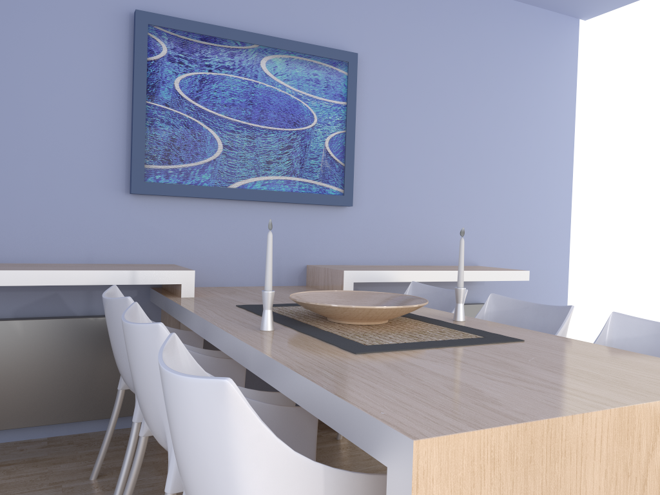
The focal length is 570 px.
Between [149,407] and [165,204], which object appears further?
[165,204]

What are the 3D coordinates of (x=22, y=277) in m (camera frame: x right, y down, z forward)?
(-1.23, 0.12, 2.28)

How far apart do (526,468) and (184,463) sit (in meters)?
0.60

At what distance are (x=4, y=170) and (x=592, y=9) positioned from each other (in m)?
3.93

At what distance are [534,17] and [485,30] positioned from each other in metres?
0.48

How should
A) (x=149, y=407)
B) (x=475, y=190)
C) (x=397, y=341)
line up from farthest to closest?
(x=475, y=190), (x=397, y=341), (x=149, y=407)

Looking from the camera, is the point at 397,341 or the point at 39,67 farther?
the point at 39,67

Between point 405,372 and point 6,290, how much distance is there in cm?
216

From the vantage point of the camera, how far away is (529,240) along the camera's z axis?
13.6ft

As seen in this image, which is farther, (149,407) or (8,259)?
(8,259)

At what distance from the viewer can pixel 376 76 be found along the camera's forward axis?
3.51m

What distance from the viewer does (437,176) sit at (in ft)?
12.3

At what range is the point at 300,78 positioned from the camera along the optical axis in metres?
3.21

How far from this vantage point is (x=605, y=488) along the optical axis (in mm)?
1061

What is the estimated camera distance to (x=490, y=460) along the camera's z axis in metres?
0.93

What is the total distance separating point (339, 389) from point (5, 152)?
2.25 metres

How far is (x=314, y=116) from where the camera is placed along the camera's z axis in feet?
10.7

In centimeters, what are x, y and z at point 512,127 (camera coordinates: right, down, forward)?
(128, -84, 402)

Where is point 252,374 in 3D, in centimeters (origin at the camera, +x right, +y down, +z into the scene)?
(-43, 71, 322)

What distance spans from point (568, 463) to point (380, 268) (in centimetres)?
224

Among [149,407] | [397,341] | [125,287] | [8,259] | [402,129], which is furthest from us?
[402,129]

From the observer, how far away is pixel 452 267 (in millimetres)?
3647

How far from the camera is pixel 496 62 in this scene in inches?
155
